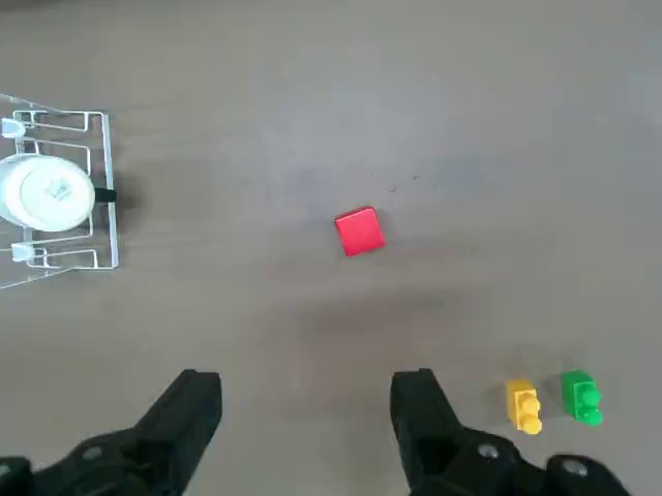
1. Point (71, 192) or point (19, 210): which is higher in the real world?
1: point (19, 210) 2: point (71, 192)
1
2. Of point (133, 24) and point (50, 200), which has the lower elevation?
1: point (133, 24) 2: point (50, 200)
1
